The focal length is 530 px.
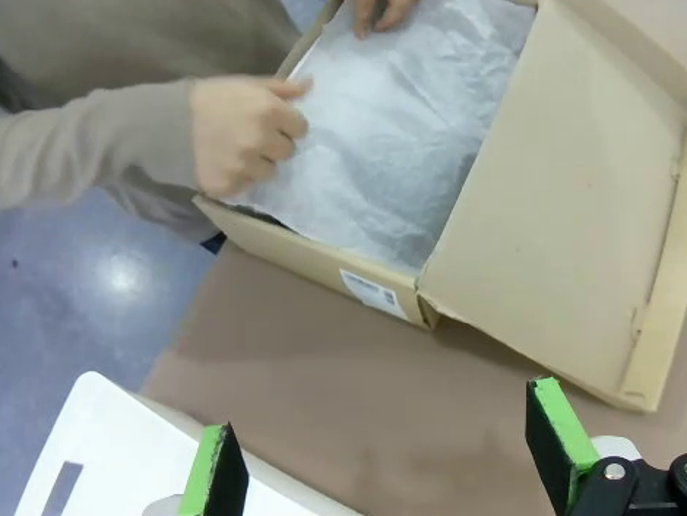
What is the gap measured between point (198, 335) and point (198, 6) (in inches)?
13.52

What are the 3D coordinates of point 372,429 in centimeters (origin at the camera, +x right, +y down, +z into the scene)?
(2.5, 15.2, 45.4)

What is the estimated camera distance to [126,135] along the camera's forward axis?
0.374m

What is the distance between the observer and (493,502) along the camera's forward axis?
0.405 metres

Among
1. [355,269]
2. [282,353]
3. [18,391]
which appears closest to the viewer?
[355,269]

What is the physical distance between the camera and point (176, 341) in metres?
0.535

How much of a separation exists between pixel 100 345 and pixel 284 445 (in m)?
1.455

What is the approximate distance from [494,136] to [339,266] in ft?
0.518

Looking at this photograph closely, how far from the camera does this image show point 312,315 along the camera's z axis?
50.9 centimetres

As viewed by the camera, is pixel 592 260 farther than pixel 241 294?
No

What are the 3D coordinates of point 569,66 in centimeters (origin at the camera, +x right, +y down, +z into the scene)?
(20.3, -17.1, 42.6)

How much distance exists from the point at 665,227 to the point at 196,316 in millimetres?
485

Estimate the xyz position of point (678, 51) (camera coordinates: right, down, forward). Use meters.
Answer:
(0.406, -0.246, 0.517)

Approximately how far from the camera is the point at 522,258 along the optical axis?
0.389 meters

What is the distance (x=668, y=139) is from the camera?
0.473 m

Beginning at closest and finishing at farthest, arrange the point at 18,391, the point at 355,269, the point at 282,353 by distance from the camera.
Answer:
the point at 355,269
the point at 282,353
the point at 18,391

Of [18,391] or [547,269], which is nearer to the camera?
[547,269]

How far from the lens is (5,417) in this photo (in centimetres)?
168.4

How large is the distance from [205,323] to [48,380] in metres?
1.529

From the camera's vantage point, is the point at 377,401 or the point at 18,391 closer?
the point at 377,401

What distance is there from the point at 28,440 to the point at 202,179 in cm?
176.7

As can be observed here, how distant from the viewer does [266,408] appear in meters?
0.485

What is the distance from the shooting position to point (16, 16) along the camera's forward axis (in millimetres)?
381
